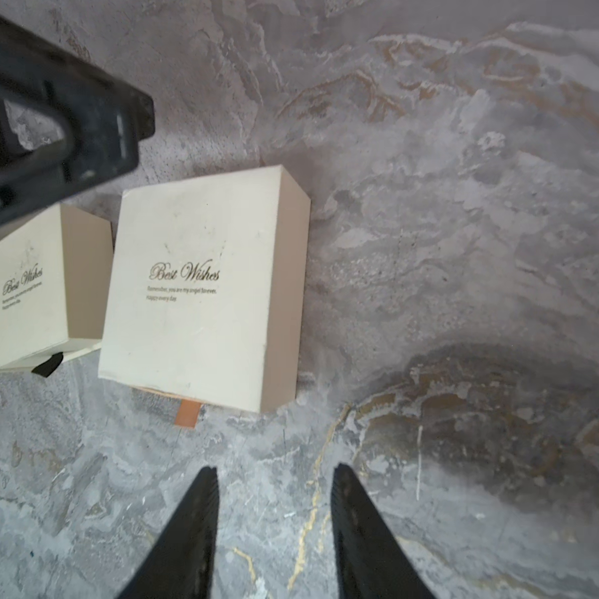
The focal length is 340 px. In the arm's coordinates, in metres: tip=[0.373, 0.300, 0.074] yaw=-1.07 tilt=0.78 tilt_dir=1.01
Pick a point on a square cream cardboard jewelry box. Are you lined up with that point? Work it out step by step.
Square cream cardboard jewelry box: at (204, 304)
Where the gripper would land, going straight down: (337, 445)
Gap right in the image ≈ -0.045 m
Gap up in the image ≈ 0.055 m
Image right, in the arm's axes = (cos(yaw), sin(yaw)) = (cos(-1.07), sin(-1.07)) = (0.480, -0.877)
Image up, in the arm's axes = (-sin(yaw), cos(yaw)) = (0.877, 0.480)
Move = gap right * image right + gap up * image up = -0.045 * (0.480, -0.877) + 0.055 * (0.877, 0.480) = (0.027, 0.066) m
Target = tip + move = (0.373, 0.300) + (0.027, 0.066) = (0.400, 0.366) m
Distance to move = sqrt(0.027^2 + 0.066^2) = 0.071 m
Lined up (within 0.02 m)? 0.071 >= 0.02, so no
